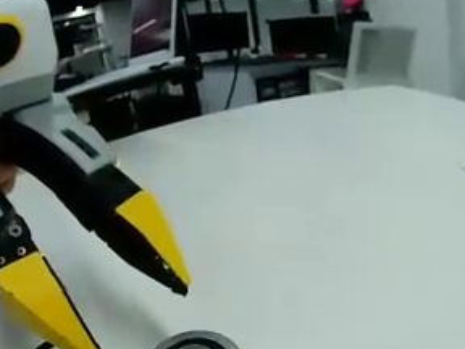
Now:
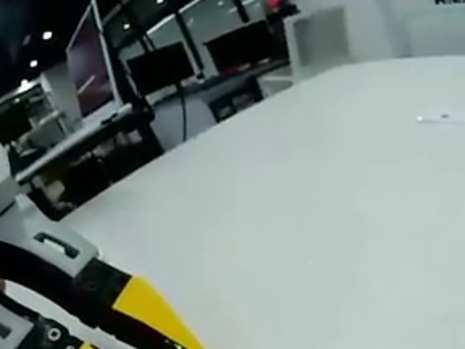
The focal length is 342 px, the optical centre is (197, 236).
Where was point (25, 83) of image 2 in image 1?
[79, 9]
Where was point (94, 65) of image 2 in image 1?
[158, 10]
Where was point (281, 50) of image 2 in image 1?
[341, 51]
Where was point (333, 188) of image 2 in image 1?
[365, 202]
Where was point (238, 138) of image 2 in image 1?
[281, 119]
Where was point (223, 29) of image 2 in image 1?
[290, 13]
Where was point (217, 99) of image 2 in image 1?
[264, 77]
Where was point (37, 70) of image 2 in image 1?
[96, 0]
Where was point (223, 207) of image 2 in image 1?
[252, 185]
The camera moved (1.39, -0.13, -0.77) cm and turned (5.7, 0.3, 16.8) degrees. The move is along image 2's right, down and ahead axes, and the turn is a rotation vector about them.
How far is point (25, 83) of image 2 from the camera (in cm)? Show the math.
In image 1: (79, 9)
Lens distortion: too large to triangulate
Depth by eye ≈ 395.3 cm
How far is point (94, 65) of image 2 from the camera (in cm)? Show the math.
In image 1: (158, 10)
Lens distortion: too large to triangulate
Depth by eye ≈ 64.6 cm
